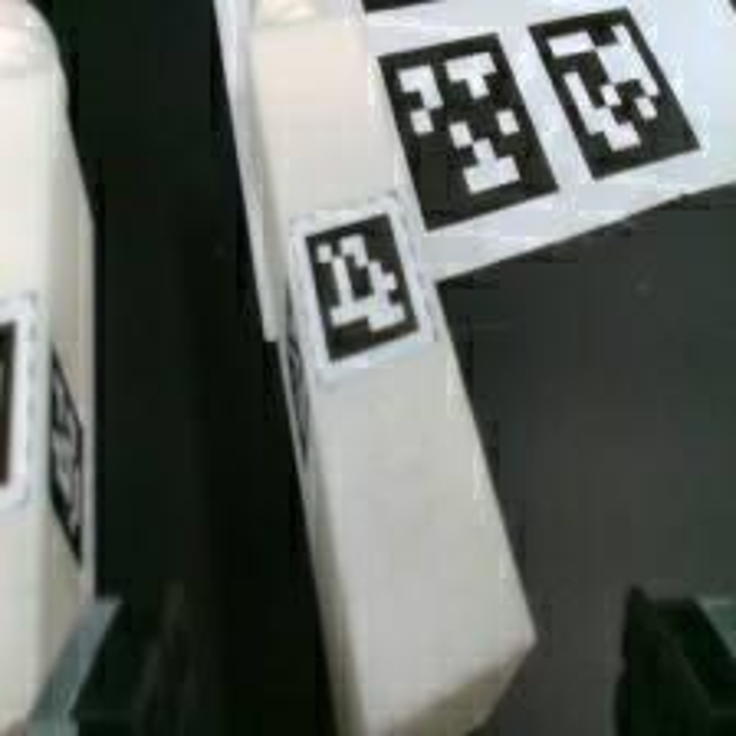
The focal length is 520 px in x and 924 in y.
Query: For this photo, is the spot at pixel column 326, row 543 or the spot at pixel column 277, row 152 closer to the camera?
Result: spot at pixel column 326, row 543
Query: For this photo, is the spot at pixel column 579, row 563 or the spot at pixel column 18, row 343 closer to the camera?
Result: spot at pixel column 18, row 343
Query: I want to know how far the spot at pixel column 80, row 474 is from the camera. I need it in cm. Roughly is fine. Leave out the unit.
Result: 11
